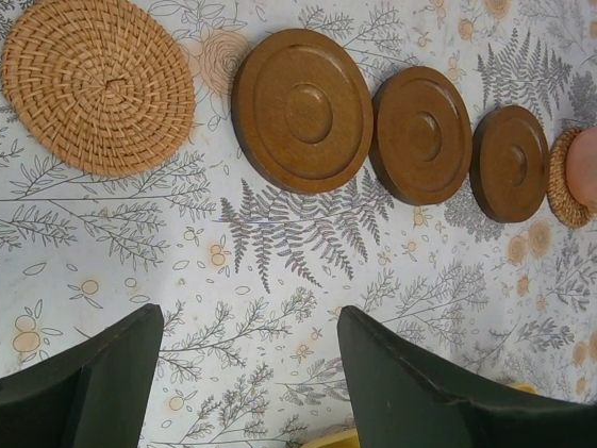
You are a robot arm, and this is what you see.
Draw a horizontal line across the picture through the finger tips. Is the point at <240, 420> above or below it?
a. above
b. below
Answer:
b.
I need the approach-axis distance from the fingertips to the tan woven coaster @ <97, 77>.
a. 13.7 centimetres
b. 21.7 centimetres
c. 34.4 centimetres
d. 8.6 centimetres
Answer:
a.
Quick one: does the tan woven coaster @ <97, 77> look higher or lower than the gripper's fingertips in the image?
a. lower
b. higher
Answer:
b.
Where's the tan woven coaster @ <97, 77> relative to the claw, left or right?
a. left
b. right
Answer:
a.
